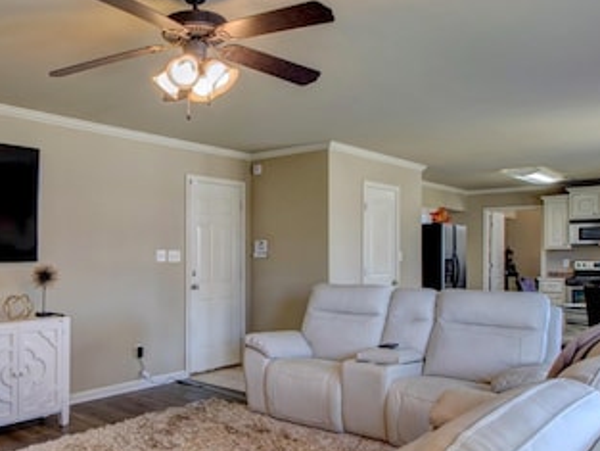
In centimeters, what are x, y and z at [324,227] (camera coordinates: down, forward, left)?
(3, 589, -21)

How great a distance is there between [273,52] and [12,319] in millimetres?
2593

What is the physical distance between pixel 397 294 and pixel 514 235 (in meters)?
7.39

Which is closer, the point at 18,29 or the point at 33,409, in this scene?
the point at 18,29

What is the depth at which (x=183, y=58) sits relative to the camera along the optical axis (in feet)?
8.00

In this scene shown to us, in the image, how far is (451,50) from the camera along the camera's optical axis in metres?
3.42

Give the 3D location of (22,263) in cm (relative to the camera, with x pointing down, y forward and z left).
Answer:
(30, 419, 218)

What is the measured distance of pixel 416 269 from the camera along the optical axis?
760 cm

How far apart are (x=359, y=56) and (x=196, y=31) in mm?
1248

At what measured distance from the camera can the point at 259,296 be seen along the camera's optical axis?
635 centimetres

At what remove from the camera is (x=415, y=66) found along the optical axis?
365 cm

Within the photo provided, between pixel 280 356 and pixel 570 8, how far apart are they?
275 centimetres

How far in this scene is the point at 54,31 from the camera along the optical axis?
2.80 metres

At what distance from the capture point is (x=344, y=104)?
14.7ft

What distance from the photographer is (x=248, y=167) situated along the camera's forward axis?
254 inches

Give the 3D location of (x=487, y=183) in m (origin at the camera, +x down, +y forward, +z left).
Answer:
(-0.61, 9.35, -2.74)

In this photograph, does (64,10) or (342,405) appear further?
(342,405)

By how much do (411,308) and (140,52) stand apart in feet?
8.98

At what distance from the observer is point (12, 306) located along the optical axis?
13.2 feet

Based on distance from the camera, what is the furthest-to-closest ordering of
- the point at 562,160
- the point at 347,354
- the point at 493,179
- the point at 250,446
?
the point at 493,179 → the point at 562,160 → the point at 347,354 → the point at 250,446

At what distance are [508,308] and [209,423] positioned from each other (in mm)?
2156

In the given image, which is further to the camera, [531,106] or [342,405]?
[531,106]

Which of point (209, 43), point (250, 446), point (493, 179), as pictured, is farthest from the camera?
point (493, 179)
